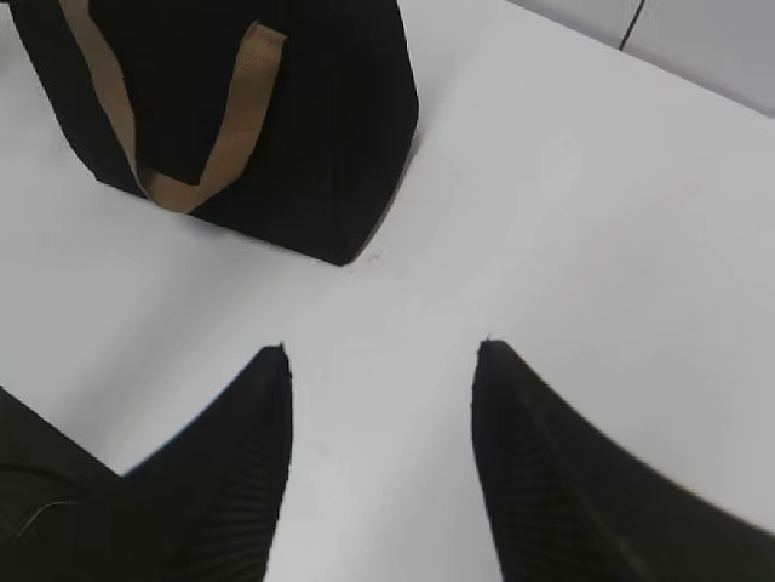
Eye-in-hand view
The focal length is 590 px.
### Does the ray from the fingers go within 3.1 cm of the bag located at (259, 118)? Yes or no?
no

